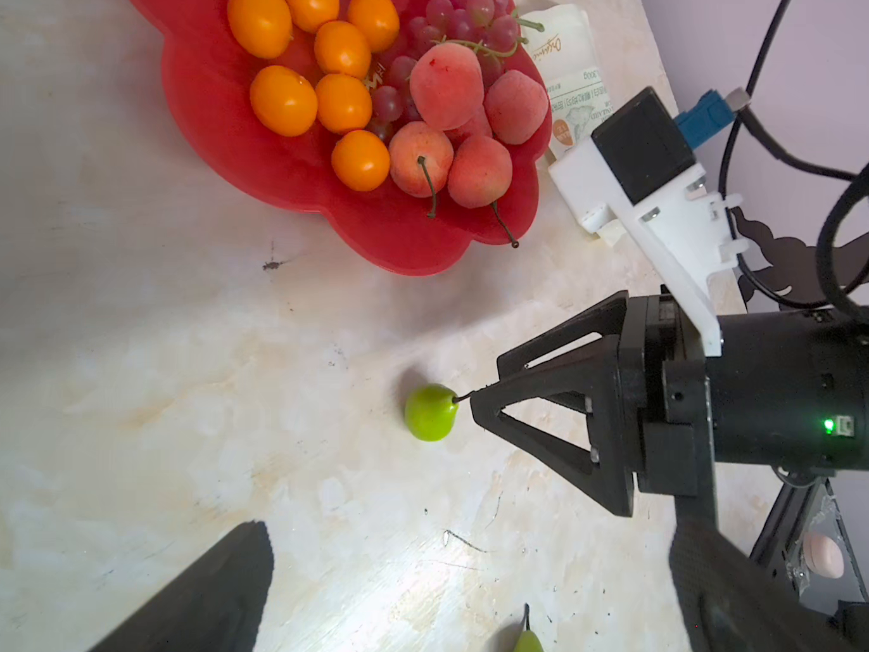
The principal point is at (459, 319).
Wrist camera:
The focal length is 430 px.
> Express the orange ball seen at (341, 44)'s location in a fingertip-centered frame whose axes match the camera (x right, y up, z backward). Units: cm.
(-7.2, 19.2, -15.1)
